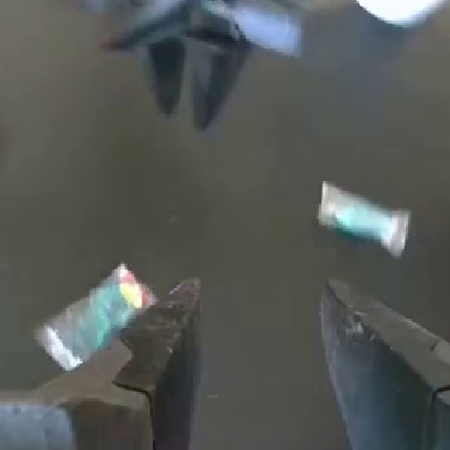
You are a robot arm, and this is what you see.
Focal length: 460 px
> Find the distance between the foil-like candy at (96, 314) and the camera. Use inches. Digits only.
12.1
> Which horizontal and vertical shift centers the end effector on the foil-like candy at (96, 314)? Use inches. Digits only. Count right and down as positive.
[-3.9, 4.2]
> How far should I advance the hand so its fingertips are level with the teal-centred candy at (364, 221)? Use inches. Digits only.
10.5
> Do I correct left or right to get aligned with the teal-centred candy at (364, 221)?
right
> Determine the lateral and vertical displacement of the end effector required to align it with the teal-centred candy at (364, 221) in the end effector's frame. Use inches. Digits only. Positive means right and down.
[4.2, 2.9]
